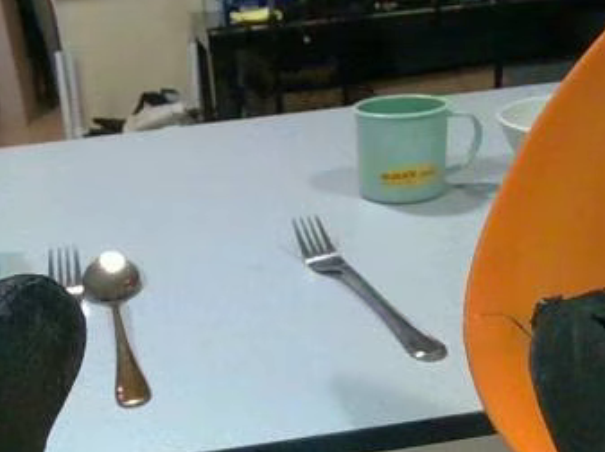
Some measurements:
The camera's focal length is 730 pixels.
Point to a fork. Write "missing" for anything that's not in the picture.
x=367, y=289
